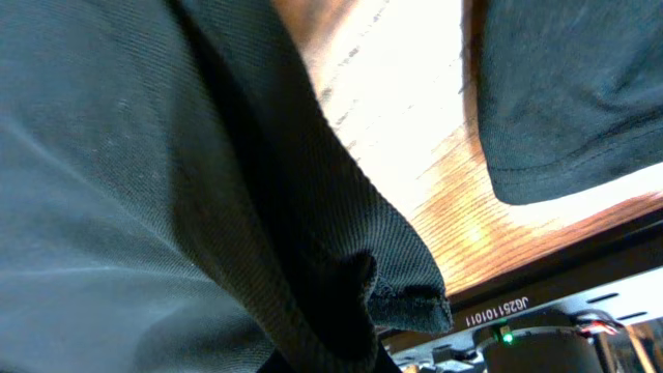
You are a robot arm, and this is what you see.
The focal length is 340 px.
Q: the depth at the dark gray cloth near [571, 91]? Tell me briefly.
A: Somewhere near 11.9 centimeters.
